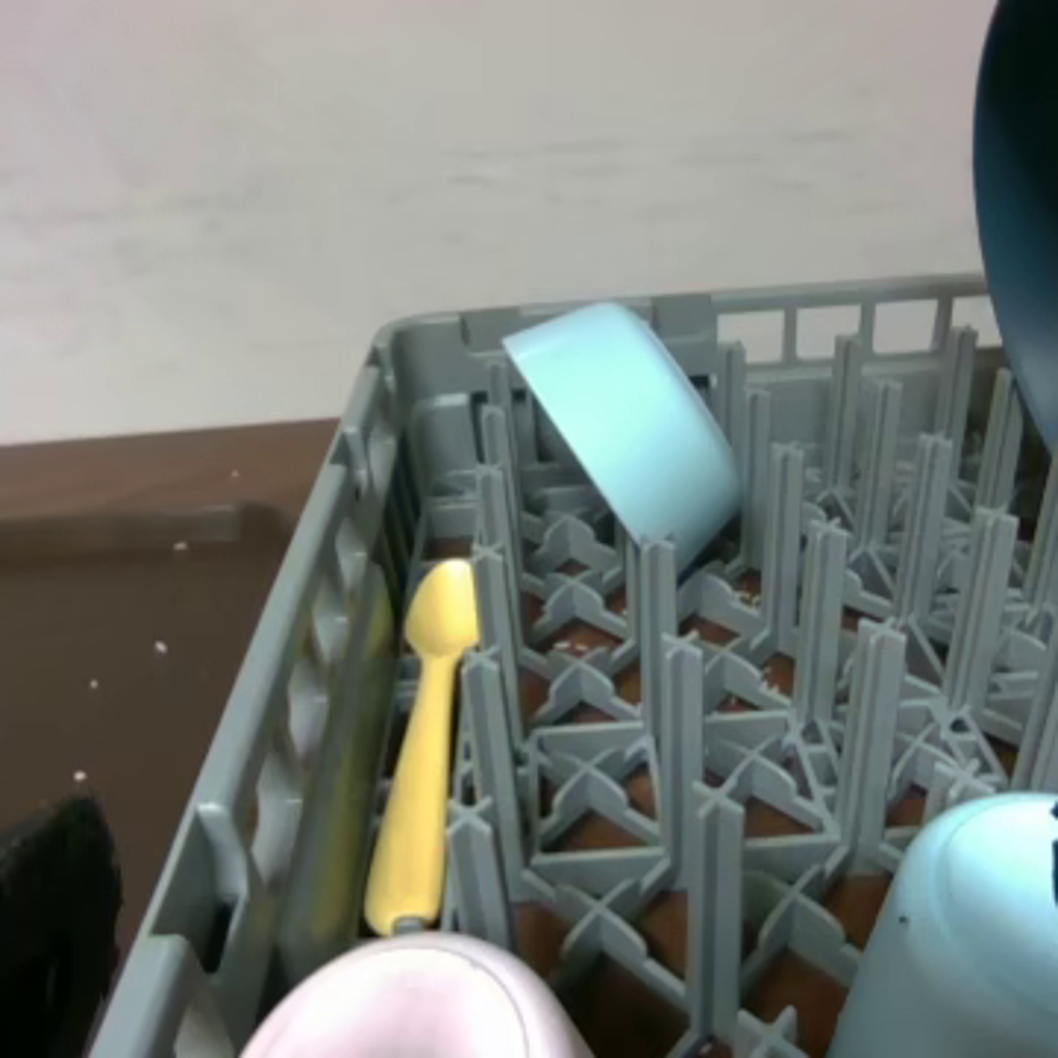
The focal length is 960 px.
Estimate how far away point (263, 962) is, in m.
0.208
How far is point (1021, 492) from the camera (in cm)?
41.3
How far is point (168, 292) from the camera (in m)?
0.575
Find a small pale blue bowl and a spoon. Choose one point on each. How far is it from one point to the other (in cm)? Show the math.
Small pale blue bowl: at (606, 380), depth ≈ 34.9 cm
Spoon: at (442, 618), depth ≈ 36.7 cm
Offset in the image plane ≈ 10.8 cm
Depth offset = 36.7 - 34.9 = 1.8 cm
Straight-line distance = √(offset in the image plane² + depth offset²) = √(10.8² + 1.8²) = 10.9 cm
